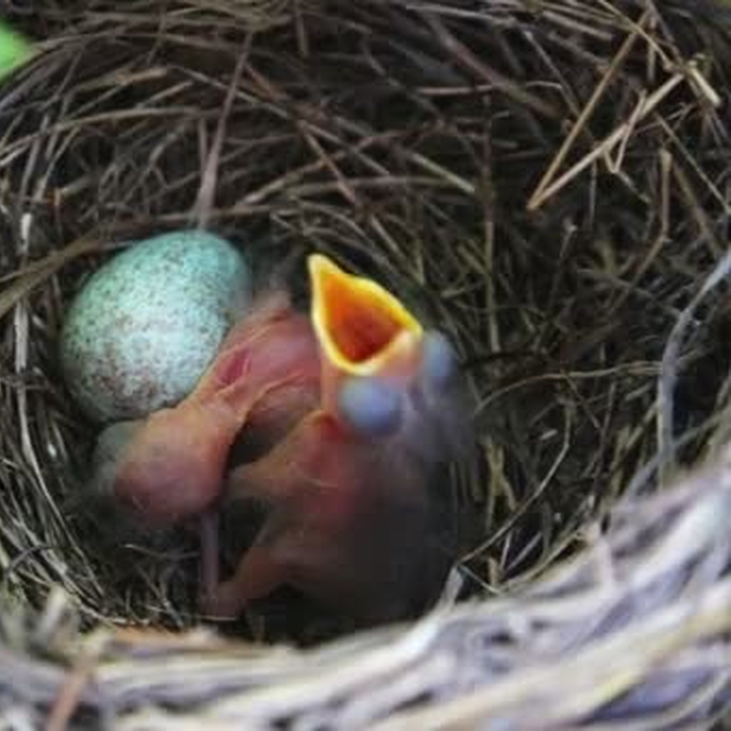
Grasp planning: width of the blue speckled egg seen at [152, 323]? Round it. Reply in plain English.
The blue speckled egg seen at [152, 323]: about 2 cm.
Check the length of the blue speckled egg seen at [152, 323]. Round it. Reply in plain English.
My estimate is 3 cm.
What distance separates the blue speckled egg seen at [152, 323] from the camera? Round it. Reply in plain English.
Approximately 34 cm.
